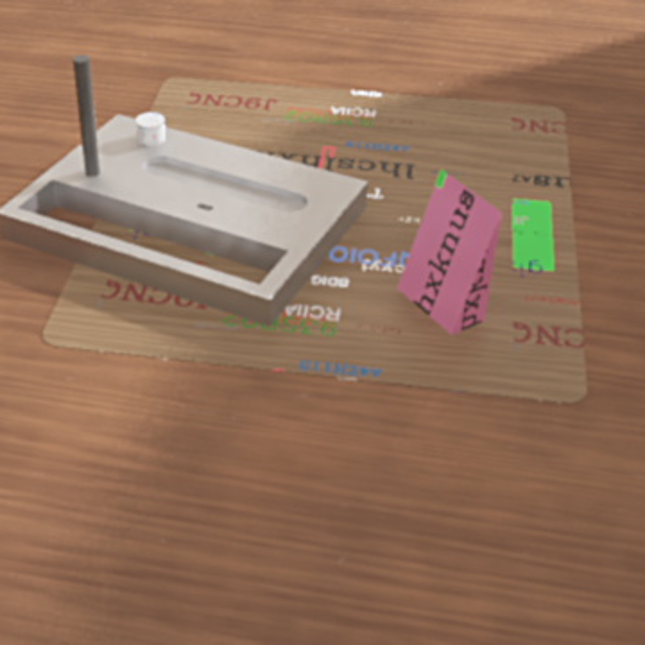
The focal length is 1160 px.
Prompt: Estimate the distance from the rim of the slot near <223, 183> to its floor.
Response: 0.4 cm

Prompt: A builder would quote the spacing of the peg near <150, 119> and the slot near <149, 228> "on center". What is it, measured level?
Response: 9.2 cm

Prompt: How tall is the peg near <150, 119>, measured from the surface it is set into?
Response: 1.2 cm

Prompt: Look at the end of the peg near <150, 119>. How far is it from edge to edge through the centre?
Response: 1.6 cm

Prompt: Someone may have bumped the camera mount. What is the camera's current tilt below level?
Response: 39 deg

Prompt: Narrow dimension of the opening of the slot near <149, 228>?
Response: 3.2 cm

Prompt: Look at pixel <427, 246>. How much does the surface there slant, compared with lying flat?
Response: 72 deg

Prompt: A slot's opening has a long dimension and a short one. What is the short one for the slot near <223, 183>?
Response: 2.0 cm

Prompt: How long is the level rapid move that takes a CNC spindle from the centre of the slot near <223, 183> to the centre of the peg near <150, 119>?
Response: 6.4 cm

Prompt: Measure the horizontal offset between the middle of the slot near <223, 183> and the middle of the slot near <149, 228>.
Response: 5.8 cm

